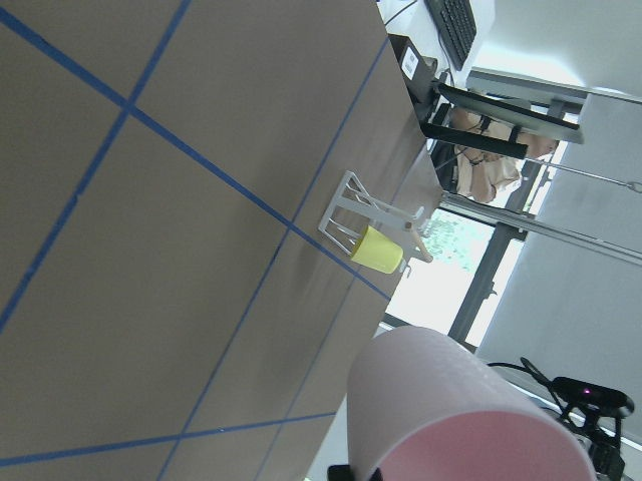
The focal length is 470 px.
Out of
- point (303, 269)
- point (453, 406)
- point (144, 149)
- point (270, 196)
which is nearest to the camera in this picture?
point (453, 406)

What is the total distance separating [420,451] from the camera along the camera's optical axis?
197mm

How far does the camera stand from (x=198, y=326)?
0.688 m

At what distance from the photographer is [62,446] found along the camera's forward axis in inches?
21.96

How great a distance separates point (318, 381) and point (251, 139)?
660 millimetres

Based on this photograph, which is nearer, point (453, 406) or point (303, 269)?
point (453, 406)

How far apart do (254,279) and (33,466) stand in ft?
1.224

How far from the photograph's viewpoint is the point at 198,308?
2.205 feet

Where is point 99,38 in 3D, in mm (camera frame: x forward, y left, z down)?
(399, 190, -176)

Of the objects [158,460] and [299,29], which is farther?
[158,460]

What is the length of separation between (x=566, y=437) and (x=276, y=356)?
76.0cm

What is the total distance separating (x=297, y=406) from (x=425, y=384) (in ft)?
3.070

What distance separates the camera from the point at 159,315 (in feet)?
2.014

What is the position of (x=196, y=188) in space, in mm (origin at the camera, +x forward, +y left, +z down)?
(575, 155, -67)

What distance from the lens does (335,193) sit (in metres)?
0.869

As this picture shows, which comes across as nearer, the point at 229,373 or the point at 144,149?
the point at 144,149

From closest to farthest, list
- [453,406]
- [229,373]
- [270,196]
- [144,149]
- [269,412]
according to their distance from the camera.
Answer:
[453,406] → [144,149] → [270,196] → [229,373] → [269,412]

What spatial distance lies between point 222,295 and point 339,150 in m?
0.327

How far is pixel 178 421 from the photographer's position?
2.414 ft

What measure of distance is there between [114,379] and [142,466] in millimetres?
202

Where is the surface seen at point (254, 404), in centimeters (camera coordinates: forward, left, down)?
(89.2, 12.8, 30.8)

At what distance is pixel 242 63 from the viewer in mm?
558

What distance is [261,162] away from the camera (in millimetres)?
661
